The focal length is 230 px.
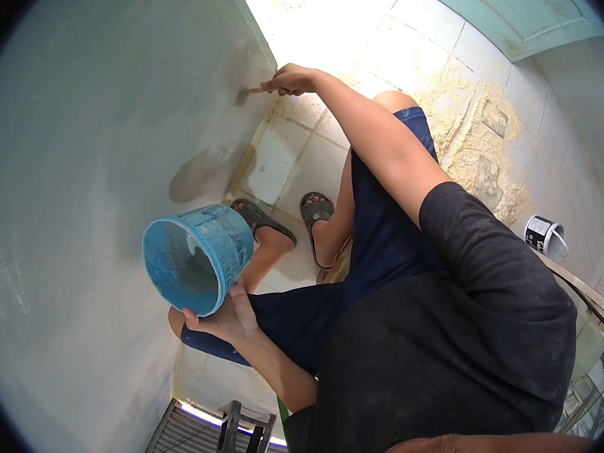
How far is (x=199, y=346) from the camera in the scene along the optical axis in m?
0.371

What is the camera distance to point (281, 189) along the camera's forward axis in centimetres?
81.0

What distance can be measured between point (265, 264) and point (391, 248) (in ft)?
1.239

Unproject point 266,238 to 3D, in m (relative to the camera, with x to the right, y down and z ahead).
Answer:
(-0.114, 0.038, 0.738)

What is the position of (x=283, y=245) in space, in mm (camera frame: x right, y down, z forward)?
(-61, 64, 770)

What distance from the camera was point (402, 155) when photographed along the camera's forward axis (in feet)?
0.937

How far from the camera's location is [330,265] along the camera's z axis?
66.1 cm

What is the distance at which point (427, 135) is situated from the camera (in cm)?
34.4

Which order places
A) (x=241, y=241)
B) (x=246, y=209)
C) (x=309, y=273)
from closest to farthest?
(x=241, y=241) < (x=246, y=209) < (x=309, y=273)

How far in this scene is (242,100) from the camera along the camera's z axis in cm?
49.5

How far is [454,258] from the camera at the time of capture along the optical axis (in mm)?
198

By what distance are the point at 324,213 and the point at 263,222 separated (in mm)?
212

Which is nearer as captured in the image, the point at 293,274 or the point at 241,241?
the point at 241,241

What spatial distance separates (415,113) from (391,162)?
134mm

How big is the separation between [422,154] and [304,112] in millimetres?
563

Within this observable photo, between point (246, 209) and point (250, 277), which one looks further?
point (246, 209)

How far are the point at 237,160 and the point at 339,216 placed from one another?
1.386 ft

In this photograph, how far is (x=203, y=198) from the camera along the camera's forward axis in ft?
2.113

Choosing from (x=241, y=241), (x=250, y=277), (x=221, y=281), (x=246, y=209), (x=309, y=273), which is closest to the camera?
(x=221, y=281)

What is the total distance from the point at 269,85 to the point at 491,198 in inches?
35.15

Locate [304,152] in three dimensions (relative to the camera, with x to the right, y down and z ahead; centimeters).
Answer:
(0.9, -25.2, 77.1)

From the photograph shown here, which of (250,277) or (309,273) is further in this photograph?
(309,273)

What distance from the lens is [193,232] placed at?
0.835 feet
